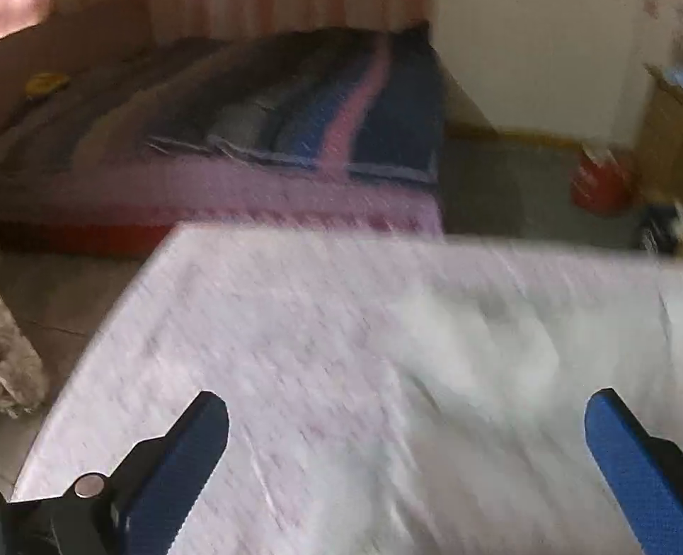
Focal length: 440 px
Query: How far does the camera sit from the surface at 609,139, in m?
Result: Somewhere near 2.229 m.
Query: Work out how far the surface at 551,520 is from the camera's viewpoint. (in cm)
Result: Approximately 22.0 cm.
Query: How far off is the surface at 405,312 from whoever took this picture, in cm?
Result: Looks like 38.2 cm.
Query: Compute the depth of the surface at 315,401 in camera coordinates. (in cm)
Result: It's roughly 31.6 cm from the lens.
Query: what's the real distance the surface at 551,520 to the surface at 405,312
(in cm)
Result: Around 21.5 cm, point to point.
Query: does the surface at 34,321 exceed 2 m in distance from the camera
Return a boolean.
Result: False
